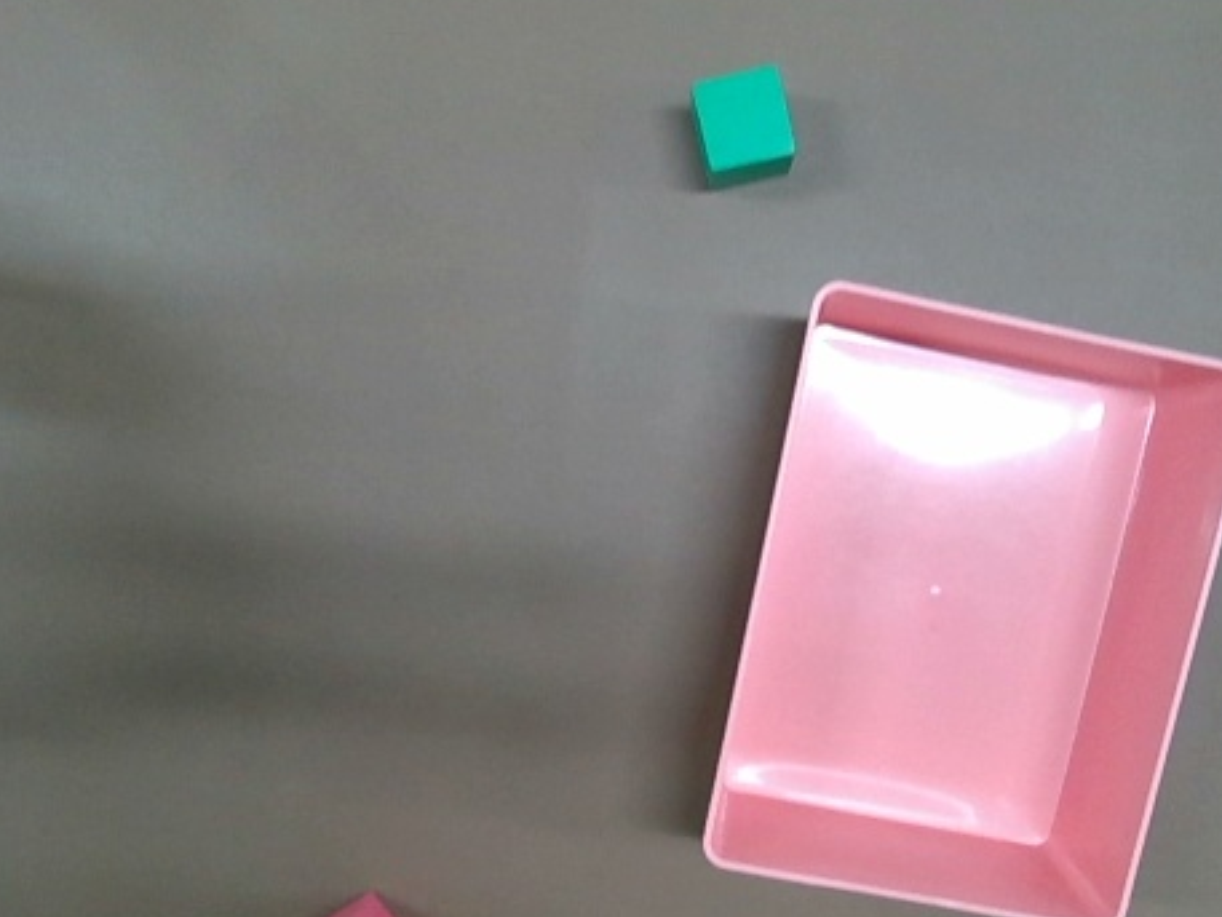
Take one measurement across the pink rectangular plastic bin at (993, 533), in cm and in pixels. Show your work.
Actual span ≈ 25.0 cm
Opposite edges: (760, 569), (1187, 658)
Span in the image = √((1187 - 760)² + (658 - 569)²) = 436 px
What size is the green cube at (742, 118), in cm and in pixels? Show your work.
Actual span ≈ 5.6 cm
Opposite edges: (733, 72), (754, 177)
Span in the image = √((754 - 733)² + (177 - 72)²) = 107 px
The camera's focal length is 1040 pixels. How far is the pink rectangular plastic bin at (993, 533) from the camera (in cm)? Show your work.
Distance = focal length · actual span / span in the image = 1040 · 25.0 / 436 = 59.6 cm
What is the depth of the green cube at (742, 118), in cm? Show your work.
Distance = focal length · actual span / span in the image = 1040 · 5.6 / 107 = 54.4 cm
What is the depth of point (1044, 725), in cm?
66.3
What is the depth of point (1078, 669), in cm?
65.8
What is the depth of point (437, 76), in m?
0.608
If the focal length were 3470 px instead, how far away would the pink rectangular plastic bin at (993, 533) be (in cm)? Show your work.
Distance = focal length · actual span / span in the image = 3470 · 25.0 / 436 = 199.0 cm
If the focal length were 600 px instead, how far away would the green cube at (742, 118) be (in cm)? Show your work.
Distance = focal length · actual span / span in the image = 600 · 5.6 / 107 = 31.4 cm
